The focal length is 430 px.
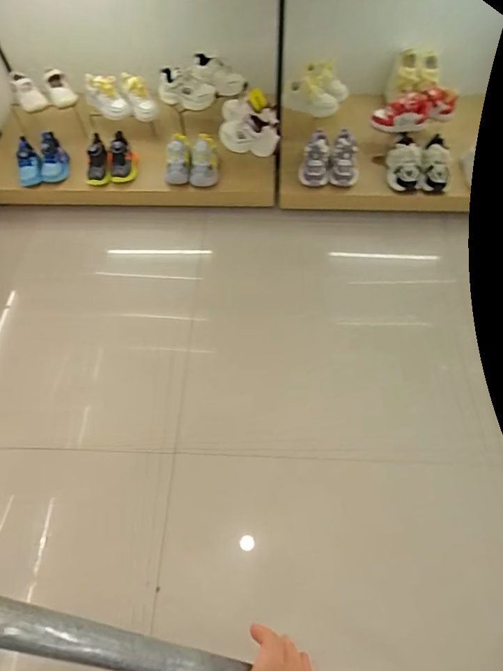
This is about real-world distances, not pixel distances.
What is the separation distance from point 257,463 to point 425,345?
1.42 m

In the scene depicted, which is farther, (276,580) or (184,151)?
(184,151)

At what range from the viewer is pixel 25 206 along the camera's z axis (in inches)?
56.98

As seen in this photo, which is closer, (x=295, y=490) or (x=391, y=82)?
(x=295, y=490)

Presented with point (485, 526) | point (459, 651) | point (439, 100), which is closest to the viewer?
point (459, 651)

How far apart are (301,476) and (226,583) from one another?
294 mm

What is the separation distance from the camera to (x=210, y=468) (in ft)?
3.46

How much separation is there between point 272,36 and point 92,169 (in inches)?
26.18

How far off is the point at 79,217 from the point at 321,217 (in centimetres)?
82.4

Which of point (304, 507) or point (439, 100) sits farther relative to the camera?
point (439, 100)

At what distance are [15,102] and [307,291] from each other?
140.2cm

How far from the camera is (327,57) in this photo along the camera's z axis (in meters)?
1.37

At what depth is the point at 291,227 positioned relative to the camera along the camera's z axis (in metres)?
1.48

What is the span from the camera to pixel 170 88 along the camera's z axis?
4.505 feet

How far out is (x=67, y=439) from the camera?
1098mm

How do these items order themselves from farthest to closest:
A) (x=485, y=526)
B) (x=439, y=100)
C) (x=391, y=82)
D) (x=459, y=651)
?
1. (x=391, y=82)
2. (x=439, y=100)
3. (x=485, y=526)
4. (x=459, y=651)

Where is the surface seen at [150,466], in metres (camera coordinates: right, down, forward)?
(-0.250, 0.322, 1.054)

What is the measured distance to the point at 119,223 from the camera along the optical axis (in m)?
1.48

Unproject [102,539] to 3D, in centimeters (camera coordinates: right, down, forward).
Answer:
(-35.2, 48.2, 101.2)

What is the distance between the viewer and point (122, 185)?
4.491 ft

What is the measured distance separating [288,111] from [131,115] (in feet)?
1.74

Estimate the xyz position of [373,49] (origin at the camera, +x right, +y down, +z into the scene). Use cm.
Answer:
(38.5, -89.8, 134.5)

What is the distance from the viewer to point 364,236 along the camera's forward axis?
1.50 m
